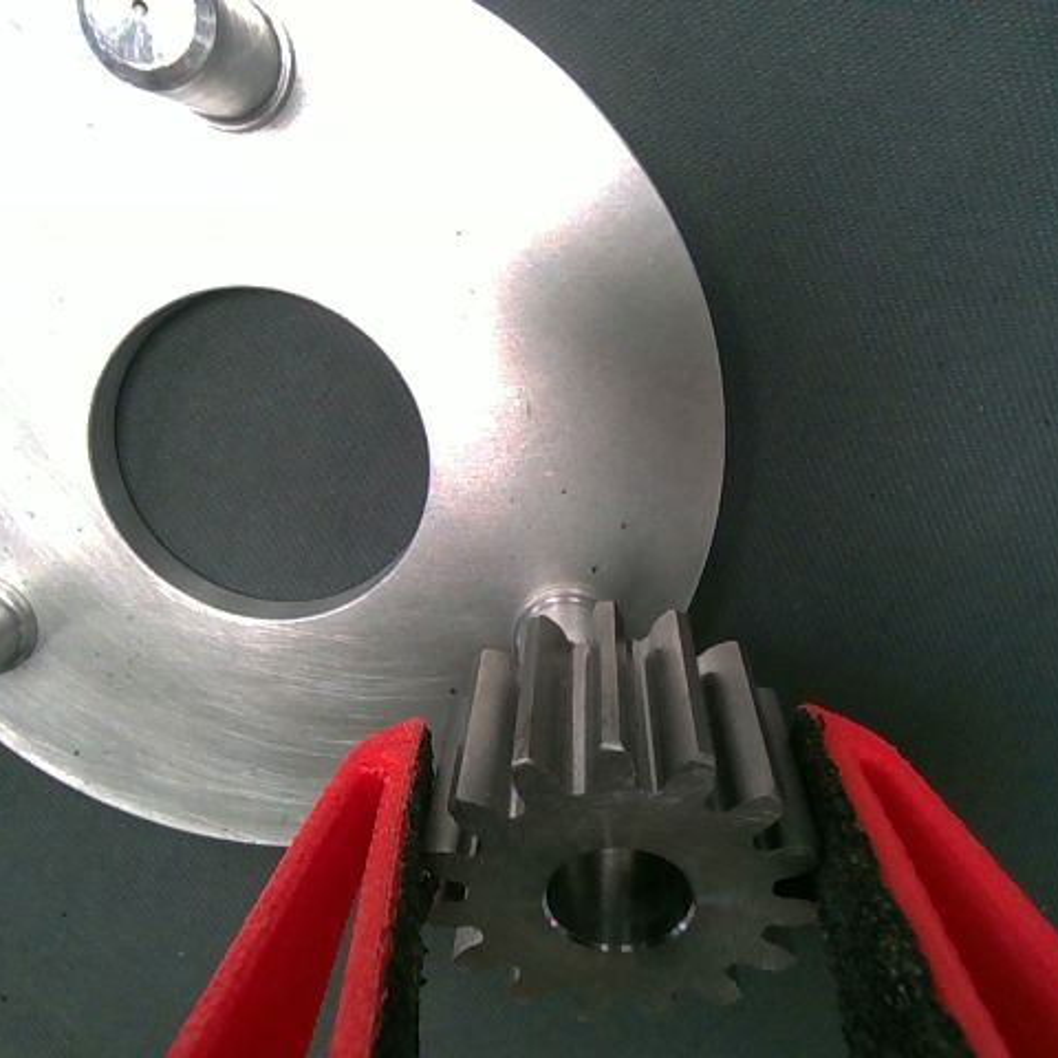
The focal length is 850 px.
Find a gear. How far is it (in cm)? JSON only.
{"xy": [620, 816], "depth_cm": 8.0}
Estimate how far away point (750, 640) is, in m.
0.14
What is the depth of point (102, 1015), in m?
0.17
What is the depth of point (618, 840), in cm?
8.1
